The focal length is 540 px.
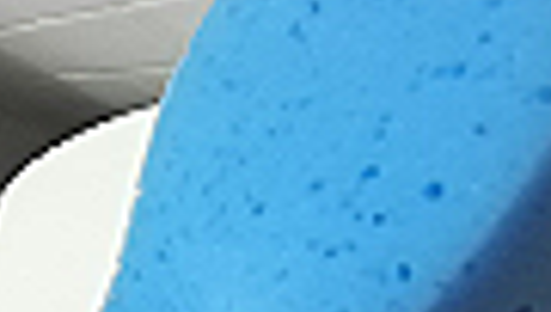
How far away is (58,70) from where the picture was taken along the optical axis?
0.470 metres

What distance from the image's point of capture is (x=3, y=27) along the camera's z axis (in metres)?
0.411

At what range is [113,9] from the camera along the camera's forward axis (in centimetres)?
34.7

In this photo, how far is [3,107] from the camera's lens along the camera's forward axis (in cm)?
62.6
